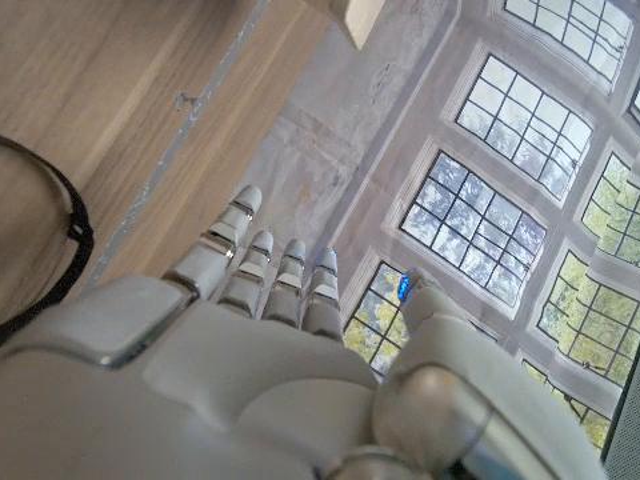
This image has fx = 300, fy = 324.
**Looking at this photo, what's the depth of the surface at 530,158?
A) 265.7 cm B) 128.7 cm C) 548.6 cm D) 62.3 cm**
D)

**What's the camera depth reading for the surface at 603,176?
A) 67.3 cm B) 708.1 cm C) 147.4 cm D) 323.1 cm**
A)

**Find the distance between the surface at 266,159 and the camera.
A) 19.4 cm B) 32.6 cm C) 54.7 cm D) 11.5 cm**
C)

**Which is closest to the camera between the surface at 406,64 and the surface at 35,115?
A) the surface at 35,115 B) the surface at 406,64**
A)

